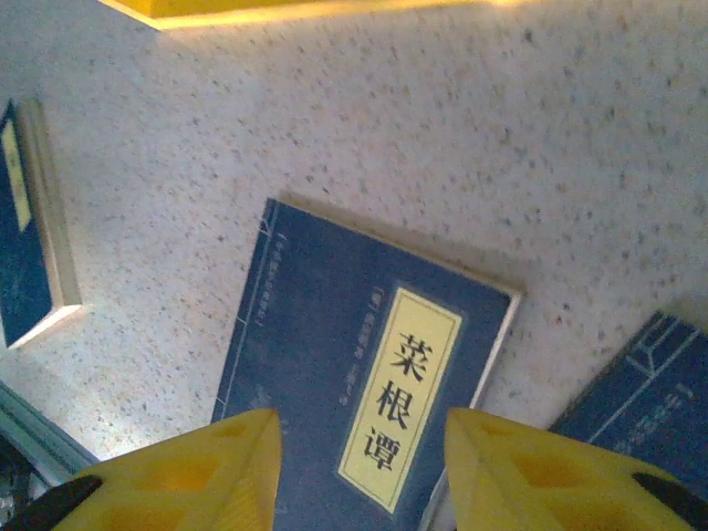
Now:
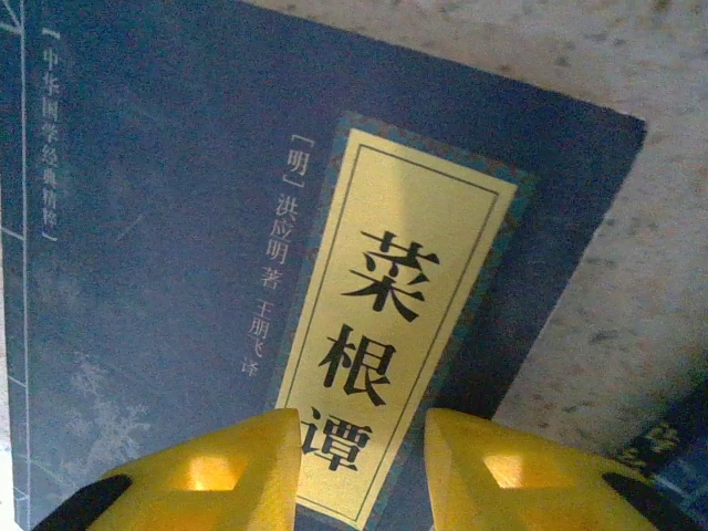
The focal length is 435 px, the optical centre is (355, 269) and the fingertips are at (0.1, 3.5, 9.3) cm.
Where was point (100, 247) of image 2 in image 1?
[281, 330]
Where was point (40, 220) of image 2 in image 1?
[256, 315]
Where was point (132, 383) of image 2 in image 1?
[282, 405]
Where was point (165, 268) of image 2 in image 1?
[311, 344]
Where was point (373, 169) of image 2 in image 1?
[406, 305]
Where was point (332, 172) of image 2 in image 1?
[389, 305]
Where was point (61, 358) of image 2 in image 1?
[249, 388]
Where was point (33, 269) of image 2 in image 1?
[247, 338]
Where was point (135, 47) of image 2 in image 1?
[316, 244]
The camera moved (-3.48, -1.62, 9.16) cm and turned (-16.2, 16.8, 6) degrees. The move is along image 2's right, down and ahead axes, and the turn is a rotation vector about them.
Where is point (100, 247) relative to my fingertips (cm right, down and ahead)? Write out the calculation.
Match in image 1: (281, 330)
Lens distortion: small, but the point shifts too little to triangulate reliably
Depth by eye ≈ 10.5 cm
Right of the camera = (x - centre x) · depth / focal length = (100 - 355) · 10.5 / 435 = -6.2 cm
Down from the camera = (y - centre y) · depth / focal length = (247 - 269) · 10.5 / 435 = -0.5 cm
Offset = (right, down, depth) - fingertips = (-6.2, -0.5, 10.5) - (0.1, 3.5, 9.3) = (-6.3, -4.0, 1.2) cm
Is that point where the fingertips would close? no
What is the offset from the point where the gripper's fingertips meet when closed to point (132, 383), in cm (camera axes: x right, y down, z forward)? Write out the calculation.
Match in image 1: (282, 405)
Lens distortion: small
Without the rotation = (282, 405) rotated by (16.2, -16.8, -6) degrees = (156, 298)
Parallax in y = 298 - 383 = -85 px
Pixels from centre = 298 - 269 = 29 px
Depth = (focal length · move down - pixels from centre · move ahead) / parallax = (435 · (-1.62) - 29 · 9.16) / (-85) = (-704.7 - 265.64) / (-85) = -970.34 / (-85) = 11.4 cm
Right of the camera = (x - centre x) · depth / focal length = (132 - 355) · 11.4 / 435 = -5.8 cm
Down from the camera = (y - centre y) · depth / focal length = (383 - 269) · 11.4 / 435 = 3.0 cm
Offset = (right, down, depth) - fingertips = (-5.8, 3.0, 11.4) - (0.1, 3.5, 9.3) = (-5.9, -0.5, 2.1) cm
Is that point where the fingertips would close? no
